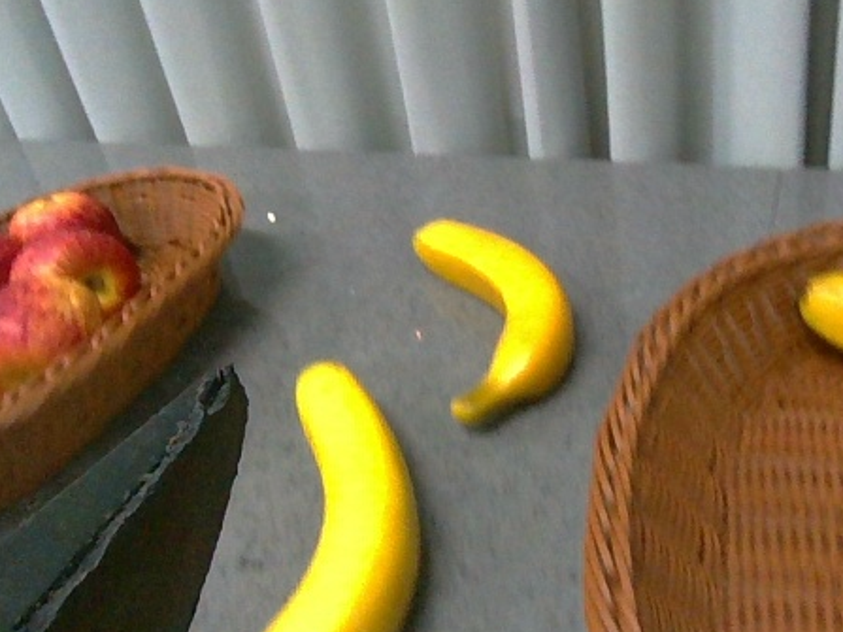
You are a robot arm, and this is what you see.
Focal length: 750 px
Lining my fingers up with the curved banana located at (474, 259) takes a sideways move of 0.3 cm left.
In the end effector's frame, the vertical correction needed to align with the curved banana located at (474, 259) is 18.8 cm down.
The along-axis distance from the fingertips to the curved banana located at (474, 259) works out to 31.2 cm.
